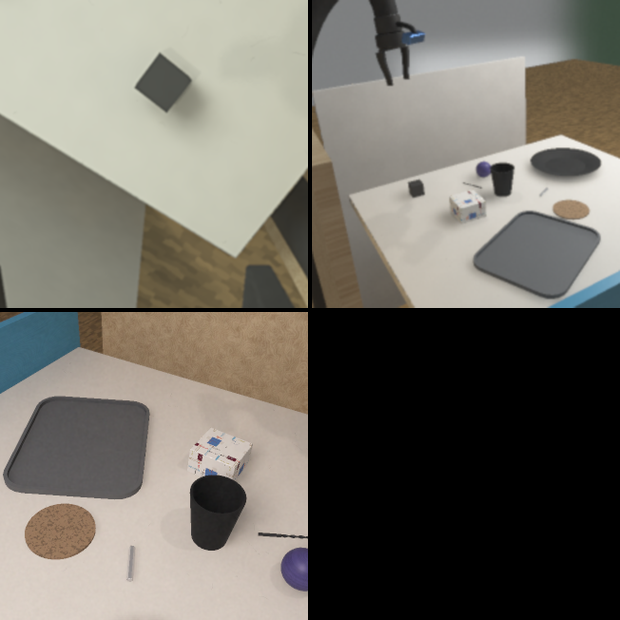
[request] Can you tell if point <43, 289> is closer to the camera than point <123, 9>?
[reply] No
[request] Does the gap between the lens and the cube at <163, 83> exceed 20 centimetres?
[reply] Yes
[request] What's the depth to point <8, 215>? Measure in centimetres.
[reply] 76.9 centimetres
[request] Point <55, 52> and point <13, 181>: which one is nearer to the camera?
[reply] Point <55, 52>
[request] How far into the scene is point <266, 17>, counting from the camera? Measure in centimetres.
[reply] 41.9 centimetres
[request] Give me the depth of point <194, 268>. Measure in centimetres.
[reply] 130.4 centimetres
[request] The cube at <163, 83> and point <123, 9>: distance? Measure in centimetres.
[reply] 8.2 centimetres
